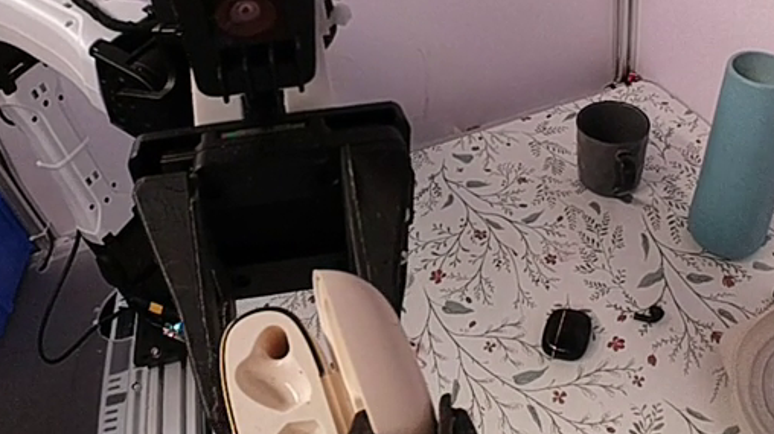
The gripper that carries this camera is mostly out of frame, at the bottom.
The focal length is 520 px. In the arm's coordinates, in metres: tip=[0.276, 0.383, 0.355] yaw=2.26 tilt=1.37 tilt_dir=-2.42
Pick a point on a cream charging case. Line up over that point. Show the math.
Cream charging case: pixel (297, 396)
Spot straight below the gripper: (412, 430)
Gap right in the picture ≈ -0.024 m
Gap up in the picture ≈ 0.008 m
Picture right, in the arm's axes = (cos(yaw), sin(yaw)) = (cos(2.26), sin(2.26)) = (-0.636, 0.772)
Picture up, in the arm's axes = (-sin(yaw), cos(yaw)) = (-0.772, -0.636)
Move = gap right · picture right + gap up · picture up = -0.024 · (-0.636, 0.772) + 0.008 · (-0.772, -0.636) = (0.009, -0.024) m
New position = tip + move = (0.276, 0.383) + (0.009, -0.024) = (0.285, 0.359) m
Length of the move = √(0.009² + (-0.024)²) = 0.026 m
Already lined up (within 0.02 m)? 0.026 ≥ 0.02, so no
